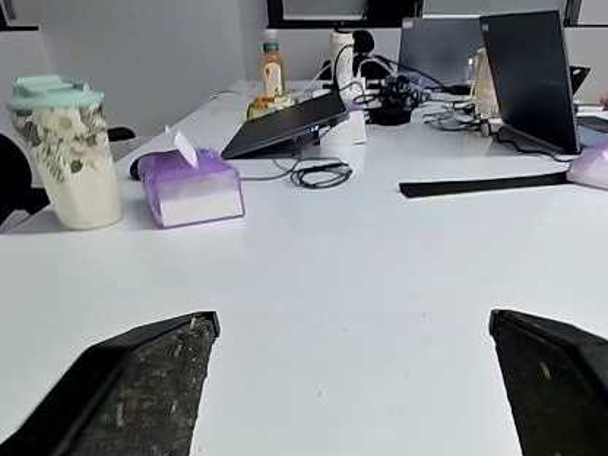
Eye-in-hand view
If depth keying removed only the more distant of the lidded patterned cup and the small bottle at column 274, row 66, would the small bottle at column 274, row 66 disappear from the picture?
Yes

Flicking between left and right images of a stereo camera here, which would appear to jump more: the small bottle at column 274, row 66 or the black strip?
The black strip

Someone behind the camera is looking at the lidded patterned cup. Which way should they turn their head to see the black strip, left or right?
Right

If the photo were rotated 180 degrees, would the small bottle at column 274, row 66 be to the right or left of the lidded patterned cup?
Left

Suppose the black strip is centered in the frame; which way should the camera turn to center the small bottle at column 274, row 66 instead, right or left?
Left

